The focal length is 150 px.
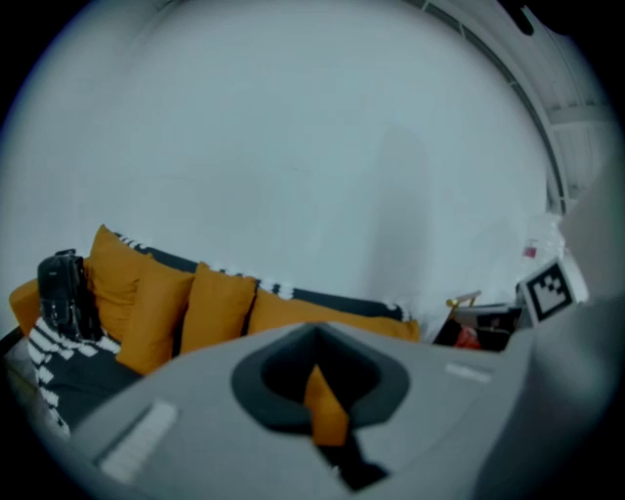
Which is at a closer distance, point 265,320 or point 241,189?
point 265,320

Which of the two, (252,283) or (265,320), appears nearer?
(265,320)

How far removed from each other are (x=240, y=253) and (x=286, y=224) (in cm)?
17.9

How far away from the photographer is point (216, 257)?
1.464 feet

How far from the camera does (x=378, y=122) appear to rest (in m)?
0.37

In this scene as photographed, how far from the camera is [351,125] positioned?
37.2cm

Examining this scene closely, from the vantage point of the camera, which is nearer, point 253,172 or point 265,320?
point 265,320

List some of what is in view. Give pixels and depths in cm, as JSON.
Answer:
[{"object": "plain white wall", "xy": [294, 147], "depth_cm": 38.2}]

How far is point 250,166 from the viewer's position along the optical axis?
38.6 cm

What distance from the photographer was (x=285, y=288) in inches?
18.32

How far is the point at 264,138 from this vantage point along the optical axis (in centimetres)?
36.7

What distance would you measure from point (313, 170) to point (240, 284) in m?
0.38

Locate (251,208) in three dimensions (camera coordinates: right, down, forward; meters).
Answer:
(-0.190, -0.130, 0.417)

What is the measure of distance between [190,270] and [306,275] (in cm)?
41.1

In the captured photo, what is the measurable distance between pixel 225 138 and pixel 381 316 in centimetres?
79.5

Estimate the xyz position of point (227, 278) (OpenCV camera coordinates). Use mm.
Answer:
(-230, 73, 351)

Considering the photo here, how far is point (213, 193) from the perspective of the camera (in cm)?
39.4

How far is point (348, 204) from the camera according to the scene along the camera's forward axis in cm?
43.2
